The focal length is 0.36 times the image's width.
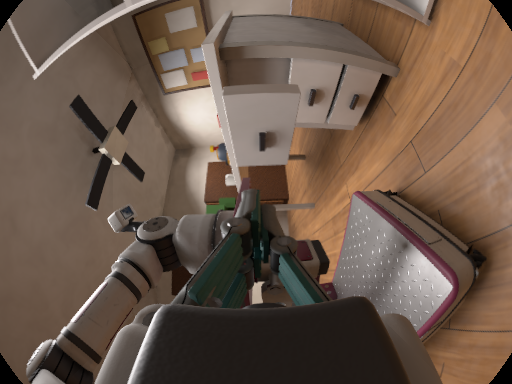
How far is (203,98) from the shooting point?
3287 millimetres

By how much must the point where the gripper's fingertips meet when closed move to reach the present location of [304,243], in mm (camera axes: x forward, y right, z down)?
(297, 117, 104)

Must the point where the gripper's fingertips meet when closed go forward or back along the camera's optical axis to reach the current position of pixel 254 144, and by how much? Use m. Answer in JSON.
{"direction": "forward", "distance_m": 0.463}

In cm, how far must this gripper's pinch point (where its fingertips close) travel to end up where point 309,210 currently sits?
207.6

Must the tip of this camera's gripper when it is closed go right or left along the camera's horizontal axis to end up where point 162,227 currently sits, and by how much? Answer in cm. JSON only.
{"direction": "left", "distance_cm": 21.2}

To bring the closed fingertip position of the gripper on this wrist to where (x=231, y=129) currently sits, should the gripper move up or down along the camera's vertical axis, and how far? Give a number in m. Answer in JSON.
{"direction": "up", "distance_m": 0.212}

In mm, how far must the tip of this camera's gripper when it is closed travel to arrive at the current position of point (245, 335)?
115

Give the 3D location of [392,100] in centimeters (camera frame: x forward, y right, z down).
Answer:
(56.2, 59.1, -39.6)

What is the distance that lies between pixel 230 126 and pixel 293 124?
0.615ft

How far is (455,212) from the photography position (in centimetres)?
30.9

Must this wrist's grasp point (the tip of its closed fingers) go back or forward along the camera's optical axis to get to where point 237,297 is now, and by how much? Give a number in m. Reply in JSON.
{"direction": "back", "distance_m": 0.051}

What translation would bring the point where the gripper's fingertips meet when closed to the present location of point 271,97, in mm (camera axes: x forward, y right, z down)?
(290, 37, -264)

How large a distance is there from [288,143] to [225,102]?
25.8cm

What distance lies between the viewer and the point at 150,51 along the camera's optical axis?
6.714 ft

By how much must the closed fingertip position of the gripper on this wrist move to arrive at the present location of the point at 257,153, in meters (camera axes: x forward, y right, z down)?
(0.510, 0.002, -0.161)

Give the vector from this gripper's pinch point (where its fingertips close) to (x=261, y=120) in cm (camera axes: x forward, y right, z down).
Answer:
(36.4, 1.3, -22.9)

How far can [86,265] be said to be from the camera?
4.989 feet

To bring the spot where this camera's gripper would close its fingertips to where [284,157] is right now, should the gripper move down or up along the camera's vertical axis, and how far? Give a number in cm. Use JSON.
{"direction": "up", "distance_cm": 15.3}

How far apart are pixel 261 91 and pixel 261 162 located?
316 mm

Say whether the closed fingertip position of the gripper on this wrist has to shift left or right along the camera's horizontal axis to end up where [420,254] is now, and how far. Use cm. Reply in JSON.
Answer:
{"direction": "right", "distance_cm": 36.7}
